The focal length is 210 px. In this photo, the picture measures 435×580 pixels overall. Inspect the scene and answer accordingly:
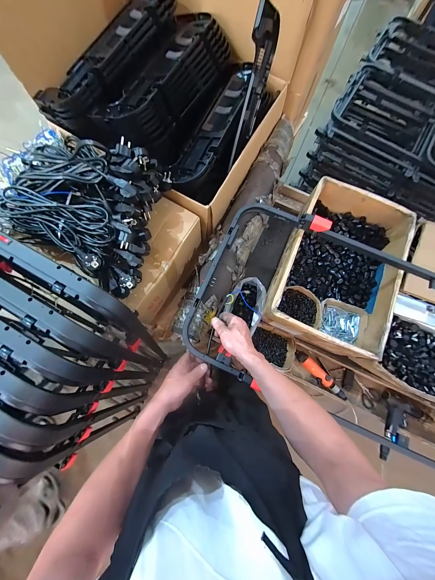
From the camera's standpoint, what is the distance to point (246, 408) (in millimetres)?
650

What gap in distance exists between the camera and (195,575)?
209 millimetres

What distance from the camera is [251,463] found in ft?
1.065

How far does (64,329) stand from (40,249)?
29.7cm

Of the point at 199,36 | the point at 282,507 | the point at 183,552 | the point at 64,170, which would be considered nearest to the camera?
the point at 183,552

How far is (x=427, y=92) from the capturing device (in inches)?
58.79

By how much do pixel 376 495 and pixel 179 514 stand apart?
0.237 metres

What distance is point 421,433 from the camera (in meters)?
0.770

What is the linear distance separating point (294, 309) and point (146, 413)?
557 millimetres

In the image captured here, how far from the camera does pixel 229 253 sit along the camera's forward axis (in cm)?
65.0

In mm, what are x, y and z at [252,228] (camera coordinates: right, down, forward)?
(109, -194, 674)

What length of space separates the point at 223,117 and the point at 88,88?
0.363m

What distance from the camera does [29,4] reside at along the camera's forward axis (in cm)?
51.5

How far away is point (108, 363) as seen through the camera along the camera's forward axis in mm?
541

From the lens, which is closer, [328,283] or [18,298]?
[18,298]

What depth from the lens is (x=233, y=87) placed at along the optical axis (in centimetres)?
68.0

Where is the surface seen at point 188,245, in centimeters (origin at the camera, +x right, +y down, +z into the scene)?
(-8.6, -13.3, 64.0)

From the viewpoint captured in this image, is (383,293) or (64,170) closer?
(64,170)

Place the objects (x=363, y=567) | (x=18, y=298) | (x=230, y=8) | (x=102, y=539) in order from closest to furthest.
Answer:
(x=363, y=567) < (x=102, y=539) < (x=18, y=298) < (x=230, y=8)

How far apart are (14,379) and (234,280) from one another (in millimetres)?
550

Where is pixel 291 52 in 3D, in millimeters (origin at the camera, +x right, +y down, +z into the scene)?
(219, -707, 637)

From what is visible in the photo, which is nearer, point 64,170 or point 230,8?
point 64,170

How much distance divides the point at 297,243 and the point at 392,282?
1.104ft
